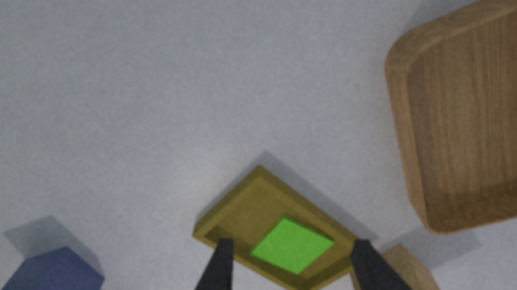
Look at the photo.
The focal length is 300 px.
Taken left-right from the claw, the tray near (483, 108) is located 13.6 cm to the right.
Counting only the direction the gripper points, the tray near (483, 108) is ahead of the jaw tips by 9.6 cm.
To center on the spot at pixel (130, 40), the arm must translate left.
